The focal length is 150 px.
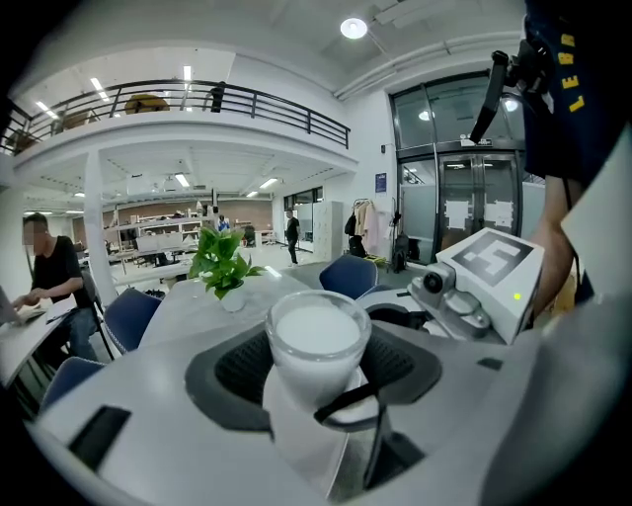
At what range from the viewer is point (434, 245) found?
2.66 metres

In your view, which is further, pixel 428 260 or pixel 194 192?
pixel 428 260

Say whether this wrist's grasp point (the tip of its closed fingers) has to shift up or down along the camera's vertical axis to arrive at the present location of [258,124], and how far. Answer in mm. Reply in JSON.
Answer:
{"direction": "up", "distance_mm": 2194}

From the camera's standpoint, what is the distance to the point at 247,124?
6.185 feet

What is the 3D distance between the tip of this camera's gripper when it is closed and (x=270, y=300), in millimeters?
531

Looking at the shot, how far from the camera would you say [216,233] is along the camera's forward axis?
0.40m

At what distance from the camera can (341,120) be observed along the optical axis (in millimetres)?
3326

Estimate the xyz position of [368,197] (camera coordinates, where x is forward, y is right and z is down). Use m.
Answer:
(3.502, 1.328, -1.326)

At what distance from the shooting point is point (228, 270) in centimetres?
46.7

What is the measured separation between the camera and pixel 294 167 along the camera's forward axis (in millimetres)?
3908

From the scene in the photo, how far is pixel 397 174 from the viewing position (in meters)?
3.06

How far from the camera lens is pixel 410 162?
2.84 metres

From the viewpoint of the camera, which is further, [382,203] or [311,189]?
[311,189]

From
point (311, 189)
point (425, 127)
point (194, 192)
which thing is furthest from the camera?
point (311, 189)

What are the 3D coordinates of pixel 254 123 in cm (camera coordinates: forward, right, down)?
(194.7, -103.1, -213.4)

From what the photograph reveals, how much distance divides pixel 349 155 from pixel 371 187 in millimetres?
999

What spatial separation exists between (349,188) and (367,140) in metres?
1.35

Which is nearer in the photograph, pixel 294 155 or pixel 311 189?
pixel 294 155

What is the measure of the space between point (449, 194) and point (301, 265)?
3713 mm

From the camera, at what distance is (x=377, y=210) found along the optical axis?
3176mm

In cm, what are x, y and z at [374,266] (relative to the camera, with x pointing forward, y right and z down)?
(79.0, 32.6, 9.1)

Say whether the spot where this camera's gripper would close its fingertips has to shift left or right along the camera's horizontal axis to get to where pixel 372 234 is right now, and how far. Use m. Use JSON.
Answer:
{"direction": "right", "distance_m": 1.303}

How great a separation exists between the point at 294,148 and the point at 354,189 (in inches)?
76.76

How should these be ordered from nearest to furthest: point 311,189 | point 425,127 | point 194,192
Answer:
point 194,192 → point 425,127 → point 311,189

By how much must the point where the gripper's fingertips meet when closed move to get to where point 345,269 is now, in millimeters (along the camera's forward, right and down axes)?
(826, 180, 70)

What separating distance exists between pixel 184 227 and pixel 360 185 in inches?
269.07

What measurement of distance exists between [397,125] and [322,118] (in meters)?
1.85
